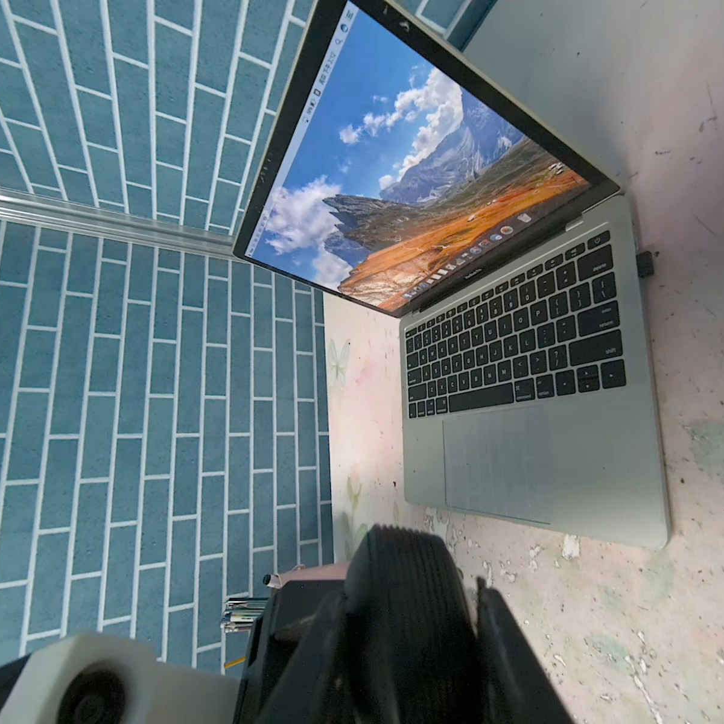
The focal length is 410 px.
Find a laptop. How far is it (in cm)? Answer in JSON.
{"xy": [428, 207], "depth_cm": 31.0}
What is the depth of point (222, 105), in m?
0.521
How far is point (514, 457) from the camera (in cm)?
34.5
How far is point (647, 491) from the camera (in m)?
0.251
